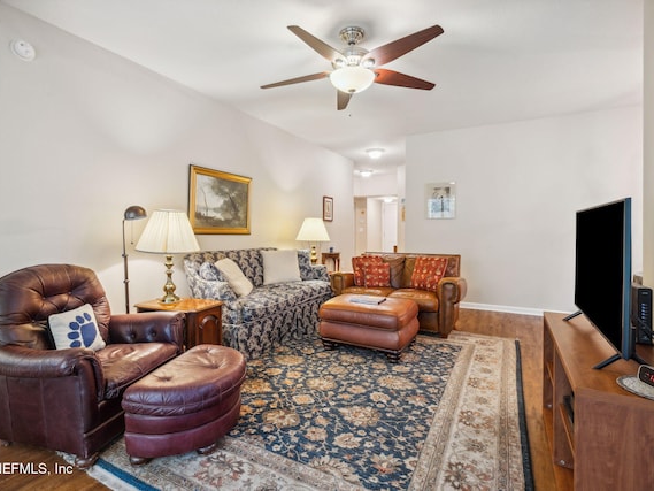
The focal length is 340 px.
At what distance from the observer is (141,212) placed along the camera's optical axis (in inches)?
101

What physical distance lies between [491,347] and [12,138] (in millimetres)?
4253

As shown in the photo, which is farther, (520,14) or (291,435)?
(520,14)

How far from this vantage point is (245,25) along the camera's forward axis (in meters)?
2.43

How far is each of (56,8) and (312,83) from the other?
80.5 inches

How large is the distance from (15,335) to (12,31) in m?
2.02

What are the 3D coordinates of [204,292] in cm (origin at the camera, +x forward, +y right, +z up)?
(313, -116, -44)

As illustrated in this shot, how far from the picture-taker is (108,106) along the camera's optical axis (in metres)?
2.78

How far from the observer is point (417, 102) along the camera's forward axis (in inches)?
157

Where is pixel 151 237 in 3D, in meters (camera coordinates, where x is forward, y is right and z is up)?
(2.68, -1.42, 0.06)

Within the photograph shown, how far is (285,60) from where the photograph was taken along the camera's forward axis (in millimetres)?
2939

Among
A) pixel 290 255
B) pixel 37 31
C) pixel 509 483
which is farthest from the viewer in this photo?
pixel 290 255

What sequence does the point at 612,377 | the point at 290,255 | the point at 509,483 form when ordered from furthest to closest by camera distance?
the point at 290,255 → the point at 509,483 → the point at 612,377

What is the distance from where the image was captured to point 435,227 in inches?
211

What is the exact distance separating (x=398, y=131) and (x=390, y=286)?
95.3 inches

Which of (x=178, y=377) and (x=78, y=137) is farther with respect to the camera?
(x=78, y=137)

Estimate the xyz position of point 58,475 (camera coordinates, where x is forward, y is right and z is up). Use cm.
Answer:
(156, -128, -109)

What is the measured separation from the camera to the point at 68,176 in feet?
8.19

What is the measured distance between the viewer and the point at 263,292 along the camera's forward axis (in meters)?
3.52

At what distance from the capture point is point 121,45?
267 centimetres

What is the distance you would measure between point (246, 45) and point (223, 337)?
2.46 metres

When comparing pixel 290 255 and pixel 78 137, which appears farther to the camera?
pixel 290 255

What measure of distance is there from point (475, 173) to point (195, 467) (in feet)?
16.2
